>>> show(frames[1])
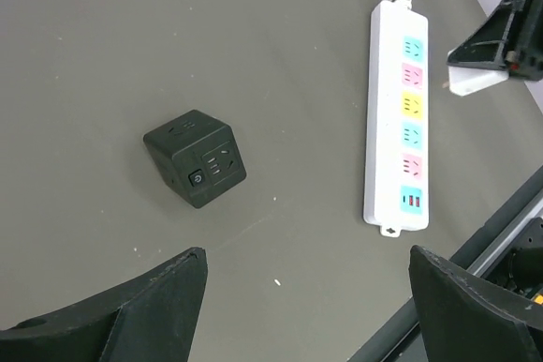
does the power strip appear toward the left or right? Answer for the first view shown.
right
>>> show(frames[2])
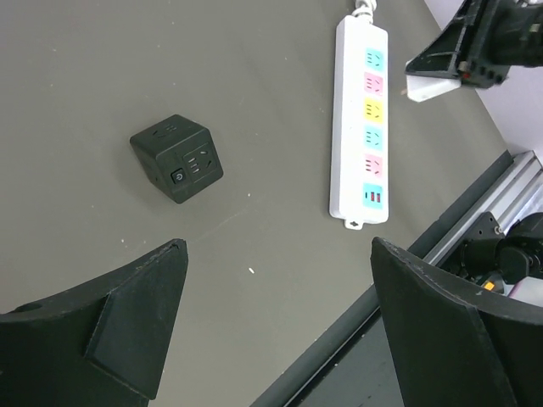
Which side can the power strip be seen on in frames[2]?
right
